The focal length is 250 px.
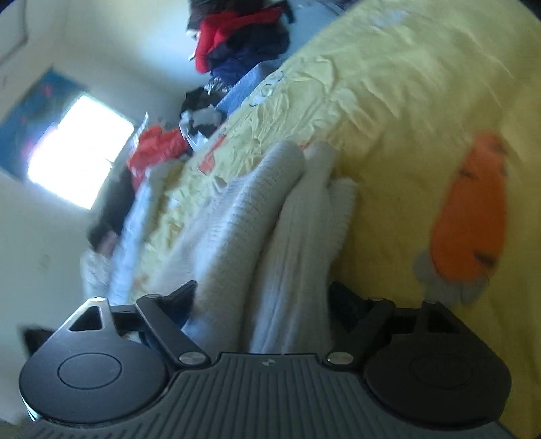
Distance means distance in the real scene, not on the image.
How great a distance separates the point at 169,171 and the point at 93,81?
2.407 metres

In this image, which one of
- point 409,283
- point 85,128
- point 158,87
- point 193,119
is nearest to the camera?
point 409,283

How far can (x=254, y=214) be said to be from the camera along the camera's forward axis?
0.424 ft

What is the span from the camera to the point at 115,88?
208.2cm

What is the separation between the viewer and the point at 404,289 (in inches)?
4.33

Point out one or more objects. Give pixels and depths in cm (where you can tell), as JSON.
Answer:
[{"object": "bright window", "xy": [78, 152]}, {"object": "sheet", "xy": [388, 101], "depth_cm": 17.4}]

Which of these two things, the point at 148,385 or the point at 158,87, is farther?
the point at 158,87

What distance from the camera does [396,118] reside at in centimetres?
16.0

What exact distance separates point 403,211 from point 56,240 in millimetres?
2341

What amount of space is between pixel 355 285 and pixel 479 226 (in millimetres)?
76

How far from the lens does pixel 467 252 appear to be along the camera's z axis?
3.53 inches

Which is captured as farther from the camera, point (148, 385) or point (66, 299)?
point (66, 299)

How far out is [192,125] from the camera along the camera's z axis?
2.487ft

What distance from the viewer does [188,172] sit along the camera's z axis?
69.6cm

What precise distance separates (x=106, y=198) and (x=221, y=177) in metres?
0.948

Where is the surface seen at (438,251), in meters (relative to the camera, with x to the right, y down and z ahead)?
(0.084, 0.012, 0.103)

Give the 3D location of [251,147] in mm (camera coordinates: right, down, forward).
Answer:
(-25, -122, 372)

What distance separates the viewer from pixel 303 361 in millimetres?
58
